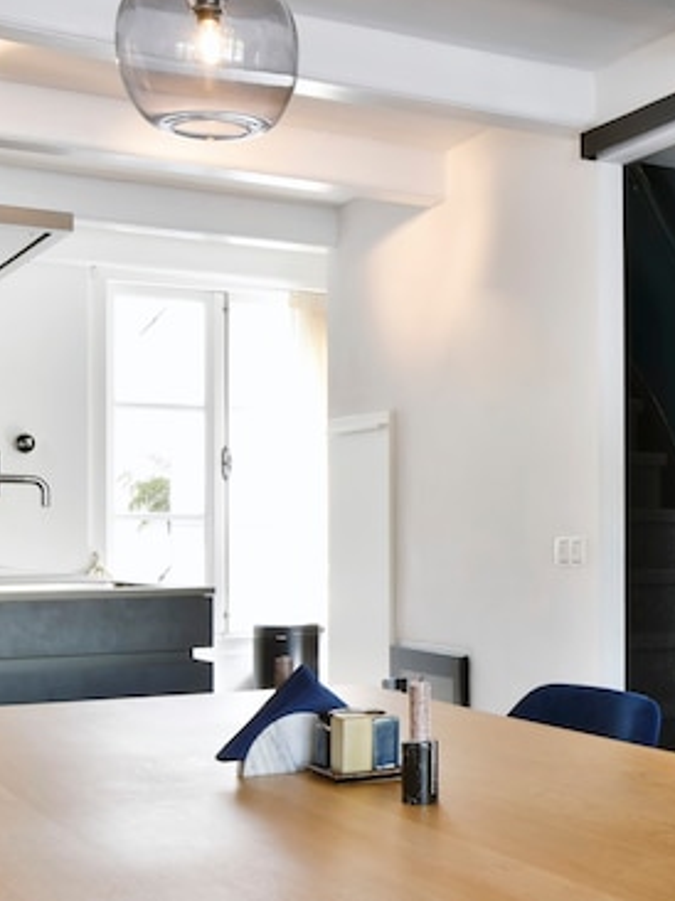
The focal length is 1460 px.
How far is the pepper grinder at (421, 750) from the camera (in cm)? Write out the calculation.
Edge pixels: (420, 679), (419, 805)
Real span ~ 16.6 cm
Span in pixels = sqrt((420 - 419)**2 + (805 - 679)**2) = 126 px
Depth = focal length * real span / span in pixels = 1460 * 16.6 / 126 = 192.3 cm
